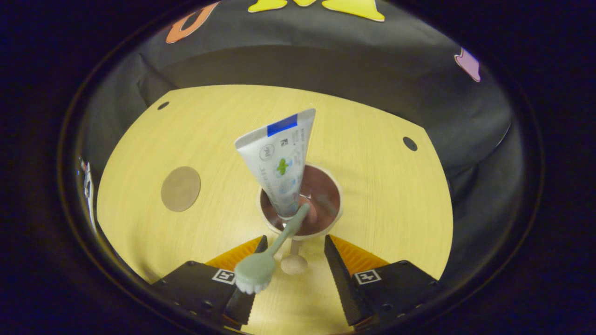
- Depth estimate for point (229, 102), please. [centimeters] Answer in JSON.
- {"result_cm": 36.2}
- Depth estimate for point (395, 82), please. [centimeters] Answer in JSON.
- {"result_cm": 28.7}
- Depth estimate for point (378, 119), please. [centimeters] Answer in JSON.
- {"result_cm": 39.2}
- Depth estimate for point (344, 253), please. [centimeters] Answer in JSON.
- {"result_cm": 9.9}
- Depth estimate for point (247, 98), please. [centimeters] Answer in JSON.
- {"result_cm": 37.6}
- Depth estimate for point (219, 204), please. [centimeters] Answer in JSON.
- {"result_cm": 22.0}
